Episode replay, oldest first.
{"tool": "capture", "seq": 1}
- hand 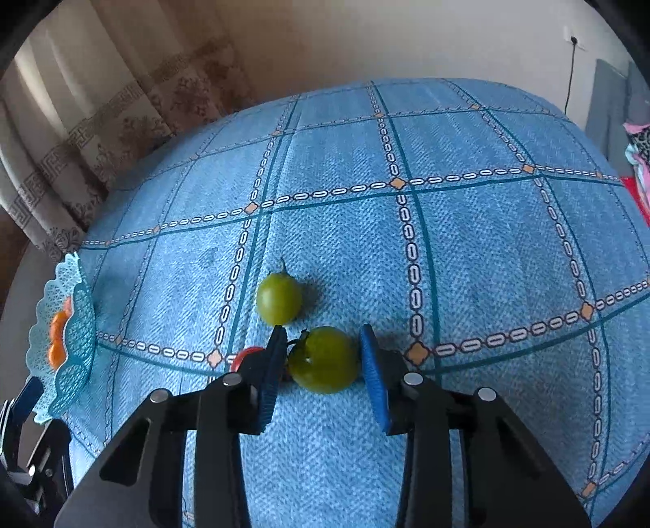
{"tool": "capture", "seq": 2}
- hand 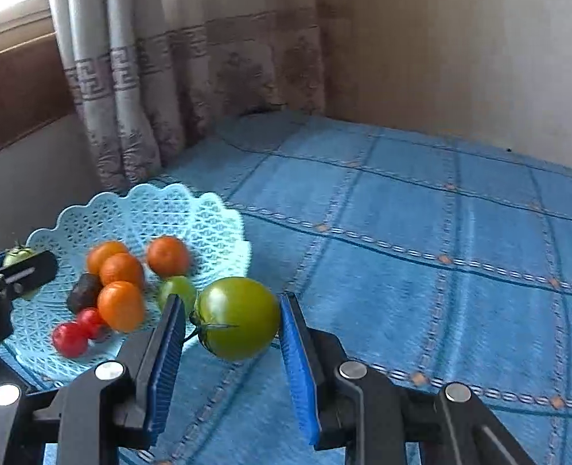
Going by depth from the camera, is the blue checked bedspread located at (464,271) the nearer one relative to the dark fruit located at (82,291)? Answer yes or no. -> No.
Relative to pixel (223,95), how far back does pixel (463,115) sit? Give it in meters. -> 0.396 metres.
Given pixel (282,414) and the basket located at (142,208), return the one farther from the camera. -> The basket located at (142,208).
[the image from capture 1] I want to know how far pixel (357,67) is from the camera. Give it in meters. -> 0.724 metres.
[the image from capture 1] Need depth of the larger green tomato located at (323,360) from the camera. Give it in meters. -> 0.108 metres.
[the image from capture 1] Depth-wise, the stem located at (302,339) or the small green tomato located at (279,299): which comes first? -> The stem.
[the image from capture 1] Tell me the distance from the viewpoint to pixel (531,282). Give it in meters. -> 0.117 metres.
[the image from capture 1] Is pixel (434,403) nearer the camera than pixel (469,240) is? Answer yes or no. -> Yes.
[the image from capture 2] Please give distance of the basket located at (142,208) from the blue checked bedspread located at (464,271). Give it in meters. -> 0.320 metres.
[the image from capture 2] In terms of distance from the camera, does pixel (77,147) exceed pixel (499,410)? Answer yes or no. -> Yes.
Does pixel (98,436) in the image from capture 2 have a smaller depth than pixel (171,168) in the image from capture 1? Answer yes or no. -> Yes.
